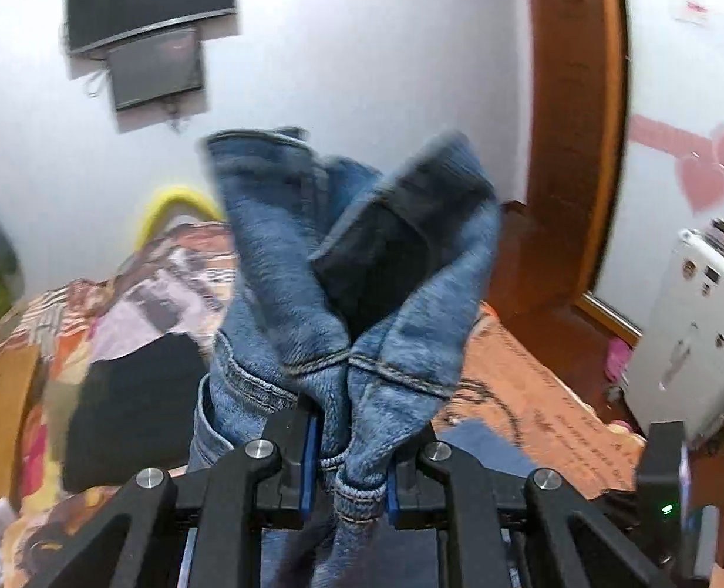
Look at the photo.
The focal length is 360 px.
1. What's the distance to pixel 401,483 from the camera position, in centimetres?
7.3 cm
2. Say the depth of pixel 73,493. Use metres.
0.301 m
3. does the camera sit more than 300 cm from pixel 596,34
No
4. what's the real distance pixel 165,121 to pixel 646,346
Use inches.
75.8 in
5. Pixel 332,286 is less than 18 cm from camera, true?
Yes
